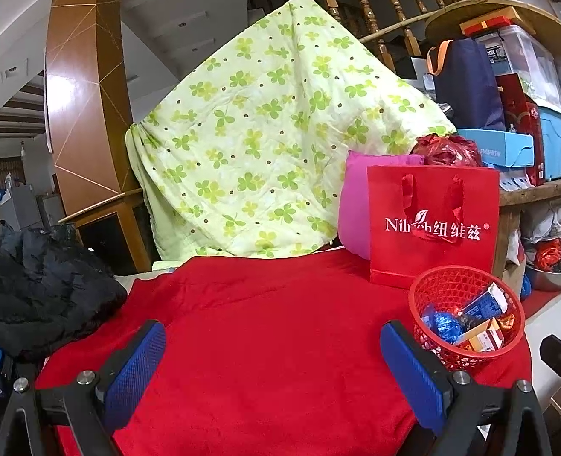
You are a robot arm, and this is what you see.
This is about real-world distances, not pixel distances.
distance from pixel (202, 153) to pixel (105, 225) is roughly 59.8 cm
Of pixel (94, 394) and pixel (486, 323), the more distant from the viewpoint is pixel (486, 323).
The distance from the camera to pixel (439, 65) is 65.6 cm.
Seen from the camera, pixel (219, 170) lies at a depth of 124.8 cm.
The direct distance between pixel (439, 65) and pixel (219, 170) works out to 107.5 cm.
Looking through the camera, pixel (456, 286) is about 46.0 cm away.
